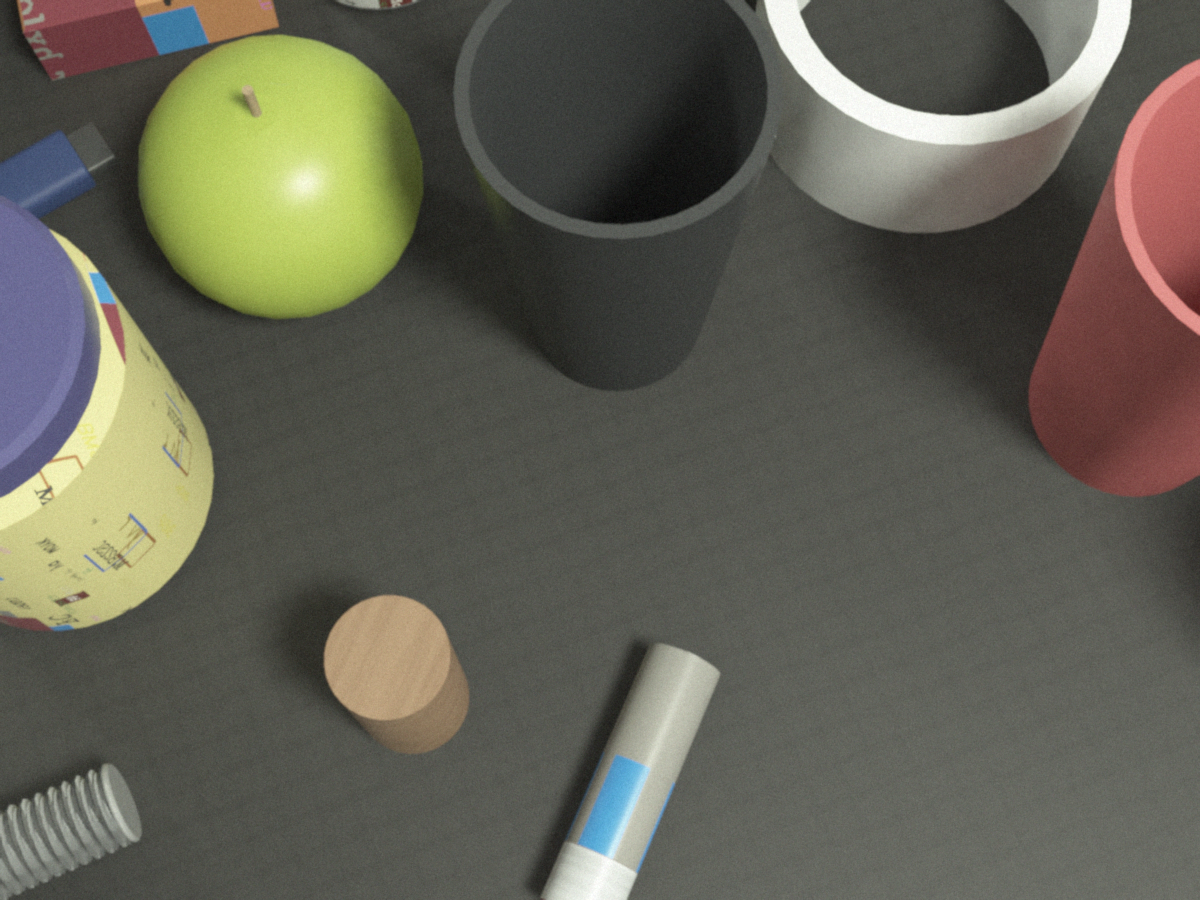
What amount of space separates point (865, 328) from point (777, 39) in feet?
0.258

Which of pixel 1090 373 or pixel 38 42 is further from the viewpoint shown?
pixel 38 42

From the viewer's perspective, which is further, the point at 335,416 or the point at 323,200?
the point at 335,416

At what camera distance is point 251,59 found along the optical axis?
1.274 feet

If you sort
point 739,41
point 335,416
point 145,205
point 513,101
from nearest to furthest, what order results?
point 739,41 < point 513,101 < point 145,205 < point 335,416

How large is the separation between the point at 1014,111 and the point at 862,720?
0.152 m

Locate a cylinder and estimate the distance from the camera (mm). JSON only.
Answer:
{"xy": [397, 673], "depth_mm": 353}

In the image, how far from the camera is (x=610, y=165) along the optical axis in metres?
0.407

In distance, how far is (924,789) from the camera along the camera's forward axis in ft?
1.295

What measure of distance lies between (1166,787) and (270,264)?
9.71 inches

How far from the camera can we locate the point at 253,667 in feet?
1.328

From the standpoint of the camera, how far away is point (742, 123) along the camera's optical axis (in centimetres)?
35.4

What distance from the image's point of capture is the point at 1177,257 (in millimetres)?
399

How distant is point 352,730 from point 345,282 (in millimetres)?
109

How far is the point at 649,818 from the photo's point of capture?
378mm

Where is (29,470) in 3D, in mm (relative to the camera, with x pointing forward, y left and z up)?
(321, 111, -4)

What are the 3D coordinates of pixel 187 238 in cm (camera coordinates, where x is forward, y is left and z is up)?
(38.8, 9.7, 5.0)

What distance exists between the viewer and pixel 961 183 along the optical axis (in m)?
0.415
